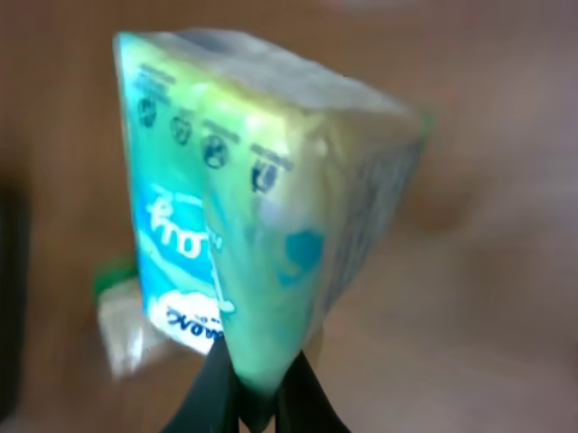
For this image, is the camera closer to the spot at pixel (483, 67) or not, when compared with the spot at pixel (161, 392)? True or false?
Answer:
true
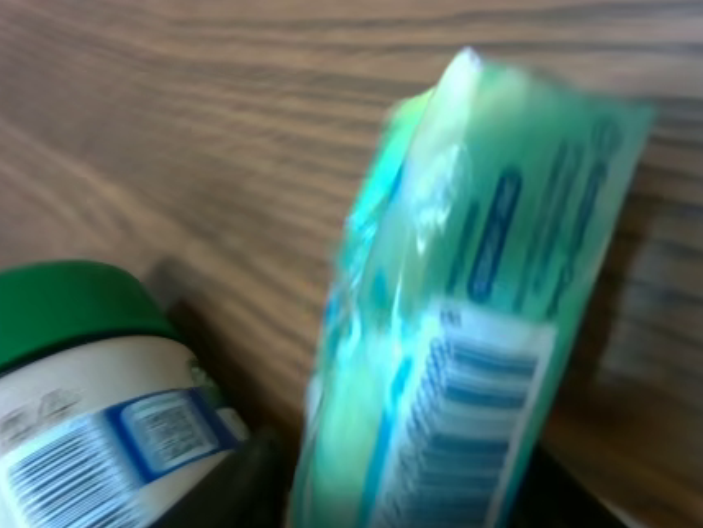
For this image, is the camera closer to the teal packet at (467, 297) or not, when compared with the spot at pixel (172, 146)? True or false?
Answer:
true
